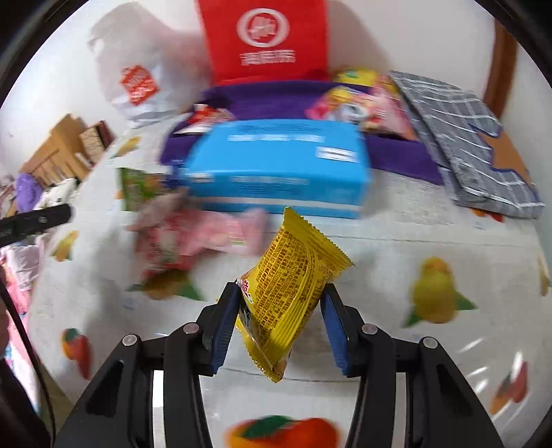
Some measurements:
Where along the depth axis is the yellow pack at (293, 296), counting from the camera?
roughly 98 millimetres

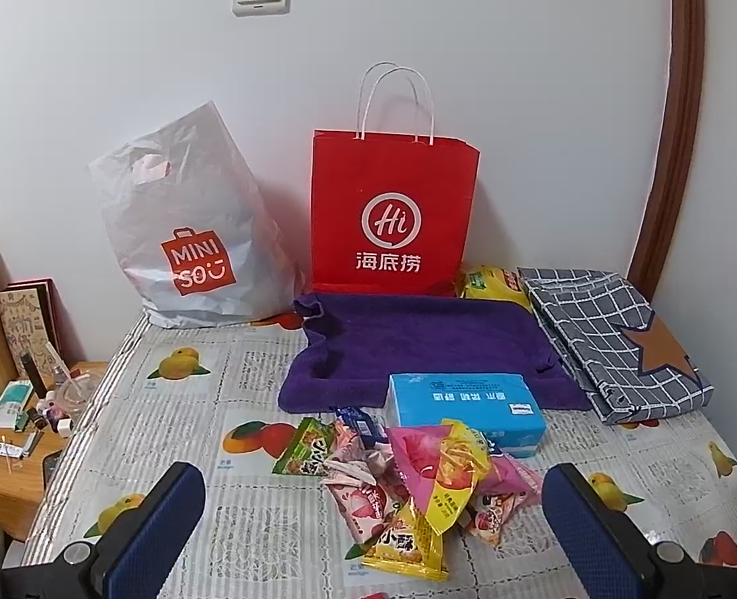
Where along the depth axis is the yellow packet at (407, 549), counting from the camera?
roughly 270 millimetres

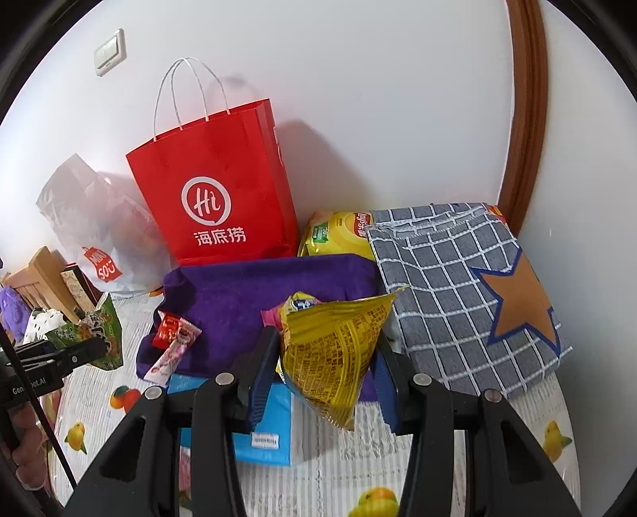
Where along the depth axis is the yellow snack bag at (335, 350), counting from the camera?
roughly 93 millimetres

